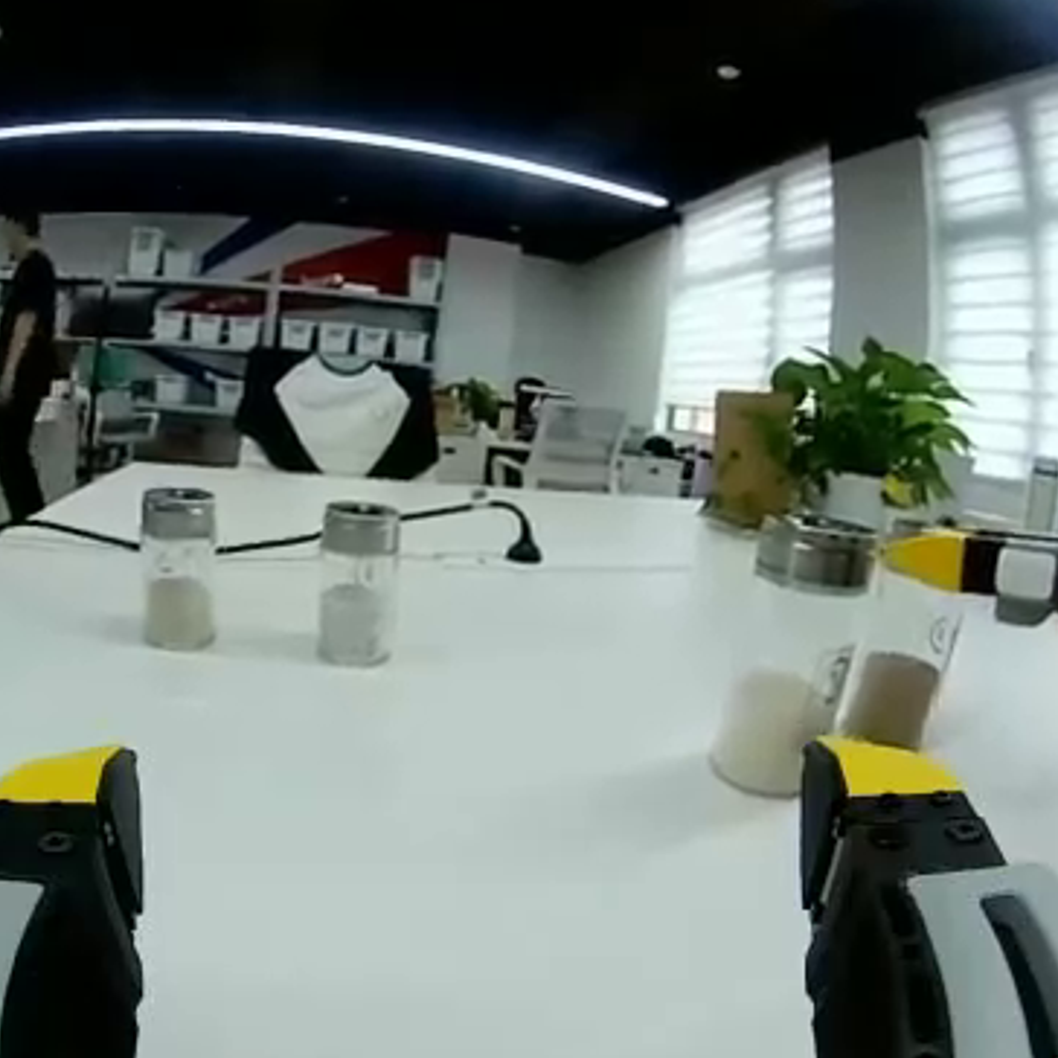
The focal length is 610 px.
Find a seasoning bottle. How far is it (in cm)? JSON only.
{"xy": [356, 533], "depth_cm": 32.2}
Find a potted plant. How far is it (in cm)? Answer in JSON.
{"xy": [873, 425], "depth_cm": 80.0}
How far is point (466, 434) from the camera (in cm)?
302.7
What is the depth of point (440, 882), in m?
0.167
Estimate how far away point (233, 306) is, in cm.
454.2
